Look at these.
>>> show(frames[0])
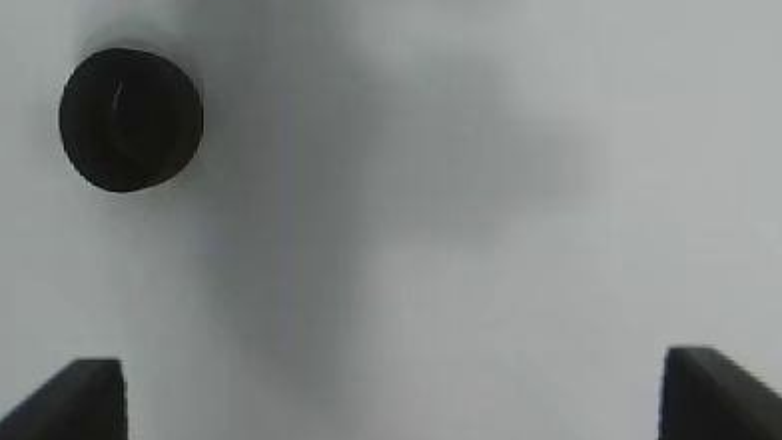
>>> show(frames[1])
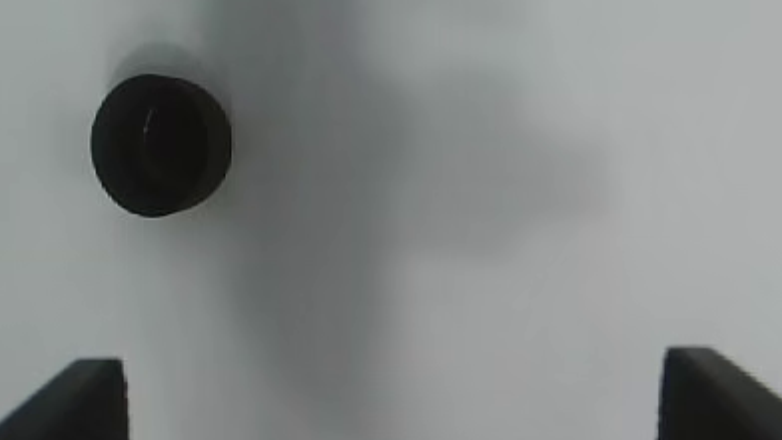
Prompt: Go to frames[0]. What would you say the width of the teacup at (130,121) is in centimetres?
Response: around 4.4 cm

